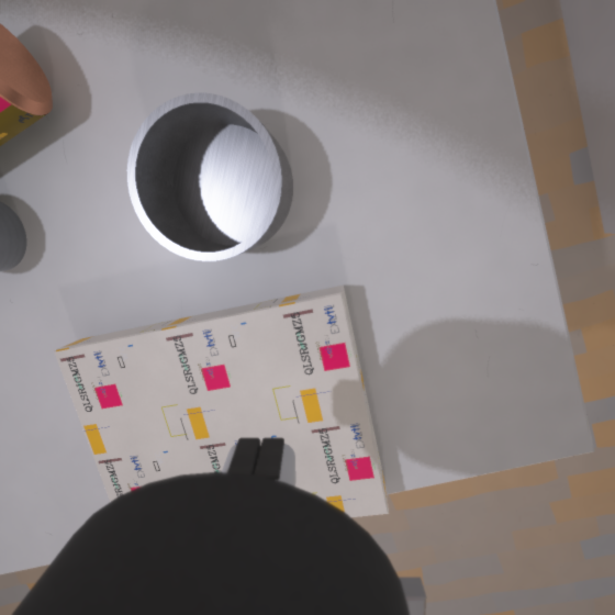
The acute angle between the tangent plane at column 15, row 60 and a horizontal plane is 90 deg.
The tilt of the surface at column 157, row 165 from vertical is 1 deg.
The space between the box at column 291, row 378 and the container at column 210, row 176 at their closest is 3 cm.
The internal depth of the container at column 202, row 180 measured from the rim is 4 cm.
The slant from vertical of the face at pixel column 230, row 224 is 90 deg.
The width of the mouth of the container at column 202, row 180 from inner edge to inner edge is 7 cm.
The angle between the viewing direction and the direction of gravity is 15 deg.
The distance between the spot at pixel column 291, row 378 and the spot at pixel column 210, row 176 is 12 cm.
